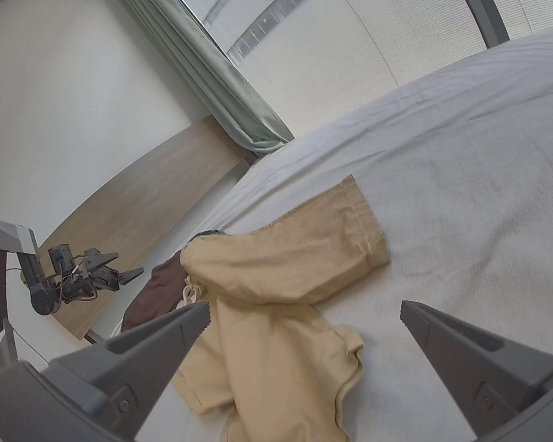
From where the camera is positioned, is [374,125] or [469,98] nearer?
[469,98]

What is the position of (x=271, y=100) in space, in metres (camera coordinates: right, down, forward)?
(-0.052, -0.794, 1.239)

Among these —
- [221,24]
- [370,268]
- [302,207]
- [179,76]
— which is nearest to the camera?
[370,268]

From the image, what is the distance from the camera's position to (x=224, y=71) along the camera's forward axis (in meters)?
1.077

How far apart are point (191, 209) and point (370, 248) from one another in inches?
45.13

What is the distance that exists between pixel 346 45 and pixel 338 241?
1.138 metres

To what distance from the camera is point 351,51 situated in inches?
32.75

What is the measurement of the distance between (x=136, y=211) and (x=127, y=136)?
1.523 ft

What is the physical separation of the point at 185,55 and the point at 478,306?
5.433ft

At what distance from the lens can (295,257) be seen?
0.301 meters

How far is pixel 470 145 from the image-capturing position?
0.212m

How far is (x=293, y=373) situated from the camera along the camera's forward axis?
0.176 meters

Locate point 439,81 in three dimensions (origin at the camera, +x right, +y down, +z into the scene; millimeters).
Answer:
(544, -468, 466)

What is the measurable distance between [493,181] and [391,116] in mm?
444

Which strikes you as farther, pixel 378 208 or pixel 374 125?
pixel 374 125

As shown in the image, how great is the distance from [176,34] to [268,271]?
1587 millimetres

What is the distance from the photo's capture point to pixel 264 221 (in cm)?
53.1

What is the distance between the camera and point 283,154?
3.472 ft

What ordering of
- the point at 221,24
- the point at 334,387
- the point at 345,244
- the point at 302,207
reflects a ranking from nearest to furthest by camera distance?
the point at 334,387, the point at 345,244, the point at 302,207, the point at 221,24

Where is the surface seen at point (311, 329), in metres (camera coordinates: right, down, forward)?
(0.034, 0.115, 0.203)

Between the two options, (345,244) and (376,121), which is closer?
(345,244)

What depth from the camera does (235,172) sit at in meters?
1.410

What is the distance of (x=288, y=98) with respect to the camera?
3.873 ft
